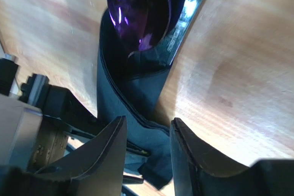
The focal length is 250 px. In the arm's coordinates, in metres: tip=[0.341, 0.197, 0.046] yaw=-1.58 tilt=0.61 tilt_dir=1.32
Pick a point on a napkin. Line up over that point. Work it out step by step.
Napkin: at (136, 99)
Where the gripper would land: (174, 90)
Gap right in the image ≈ -0.029 m
Gap up in the image ≈ -0.020 m
Image right, in the arm's axes = (cos(yaw), sin(yaw)) = (cos(-1.58), sin(-1.58)) = (-0.009, -1.000)
Image up, in the arm's axes = (-sin(yaw), cos(yaw)) = (1.000, -0.009)
Move = gap right · image right + gap up · image up = -0.029 · (-0.009, -1.000) + (-0.020) · (1.000, -0.009) = (-0.020, 0.029) m
Goal = tip + move = (0.341, 0.197) + (-0.020, 0.029) = (0.321, 0.226) m
Length of the move = √((-0.020)² + 0.029²) = 0.035 m
Lined up before the move (within 0.02 m)? 0.035 ≥ 0.02, so no
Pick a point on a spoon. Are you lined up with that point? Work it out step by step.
Spoon: at (138, 5)
Where the gripper would land: (174, 90)
Gap right in the image ≈ -0.016 m
Gap up in the image ≈ 0.063 m
Image right, in the arm's axes = (cos(yaw), sin(yaw)) = (cos(-1.58), sin(-1.58)) = (-0.009, -1.000)
Image up, in the arm's axes = (-sin(yaw), cos(yaw)) = (1.000, -0.009)
Move = gap right · image right + gap up · image up = -0.016 · (-0.009, -1.000) + 0.063 · (1.000, -0.009) = (0.063, 0.015) m
Goal = tip + move = (0.341, 0.197) + (0.063, 0.015) = (0.404, 0.212) m
Length of the move = √(0.063² + 0.015²) = 0.065 m
Lined up (within 0.02 m)? 0.065 ≥ 0.02, so no
